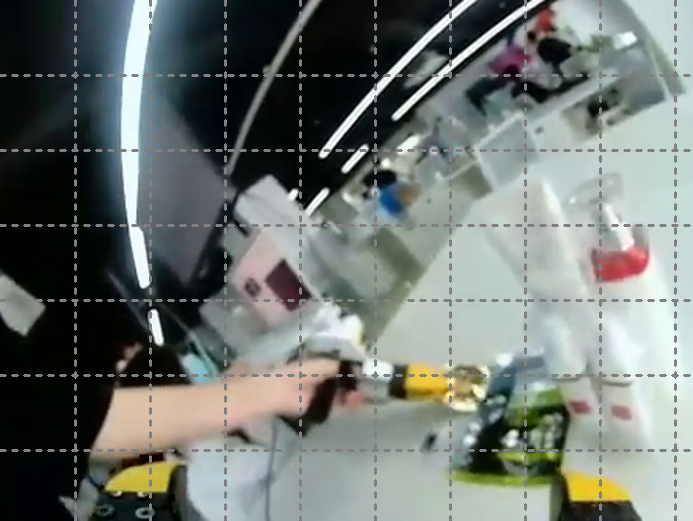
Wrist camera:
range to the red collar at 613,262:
5.5 inches
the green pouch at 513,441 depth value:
8.9 inches
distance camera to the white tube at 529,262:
7.3 inches
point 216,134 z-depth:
134.3 inches
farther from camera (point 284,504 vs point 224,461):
point 224,461
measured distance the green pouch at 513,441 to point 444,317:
13.7 inches
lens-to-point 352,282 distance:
158.8 inches
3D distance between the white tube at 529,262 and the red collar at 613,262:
2.2 inches
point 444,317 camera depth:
22.4 inches
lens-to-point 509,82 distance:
147.3 inches
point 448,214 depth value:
111.2 inches
